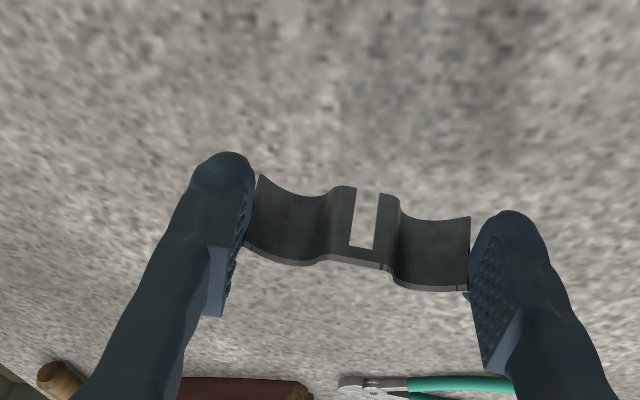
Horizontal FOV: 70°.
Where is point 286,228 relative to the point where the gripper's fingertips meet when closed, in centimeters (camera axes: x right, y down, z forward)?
(-2.3, 0.1, 0.8)

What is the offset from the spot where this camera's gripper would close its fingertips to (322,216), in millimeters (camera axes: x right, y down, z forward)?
(-12, -3, 5)

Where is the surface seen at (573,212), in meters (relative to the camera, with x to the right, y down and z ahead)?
(0.106, 0.005, 0.190)

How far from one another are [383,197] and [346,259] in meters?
0.023

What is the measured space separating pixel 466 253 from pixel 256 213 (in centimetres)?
6.4

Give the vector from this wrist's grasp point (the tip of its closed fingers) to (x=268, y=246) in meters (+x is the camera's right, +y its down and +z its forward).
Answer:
(-0.028, 0.006, 0.003)

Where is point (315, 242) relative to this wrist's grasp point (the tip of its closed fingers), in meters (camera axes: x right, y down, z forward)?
(-0.014, 0.005, 0.003)

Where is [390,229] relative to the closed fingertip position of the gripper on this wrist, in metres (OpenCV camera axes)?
(0.008, 0.001, -0.002)

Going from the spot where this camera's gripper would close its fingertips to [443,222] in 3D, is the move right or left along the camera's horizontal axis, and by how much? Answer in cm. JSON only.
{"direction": "right", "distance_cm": 2.7}

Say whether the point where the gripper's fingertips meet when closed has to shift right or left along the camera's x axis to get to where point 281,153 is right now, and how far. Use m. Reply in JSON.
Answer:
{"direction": "left", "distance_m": 0.028}

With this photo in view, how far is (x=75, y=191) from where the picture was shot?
220mm

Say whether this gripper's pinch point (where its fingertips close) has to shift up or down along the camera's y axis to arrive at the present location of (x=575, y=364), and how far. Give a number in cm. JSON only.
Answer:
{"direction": "down", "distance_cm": 2.4}

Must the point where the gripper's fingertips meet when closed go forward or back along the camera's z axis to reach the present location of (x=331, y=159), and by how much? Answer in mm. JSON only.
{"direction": "forward", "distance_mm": 49}

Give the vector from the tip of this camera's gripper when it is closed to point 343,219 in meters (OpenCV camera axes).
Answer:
(-0.006, -0.002, -0.003)

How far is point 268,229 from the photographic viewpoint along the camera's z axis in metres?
0.139

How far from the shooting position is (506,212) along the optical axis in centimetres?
12.6

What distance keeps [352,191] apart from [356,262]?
0.022 meters

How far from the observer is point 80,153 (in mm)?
199

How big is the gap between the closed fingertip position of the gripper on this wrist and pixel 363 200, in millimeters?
66

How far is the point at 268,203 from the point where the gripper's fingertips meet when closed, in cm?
3.0
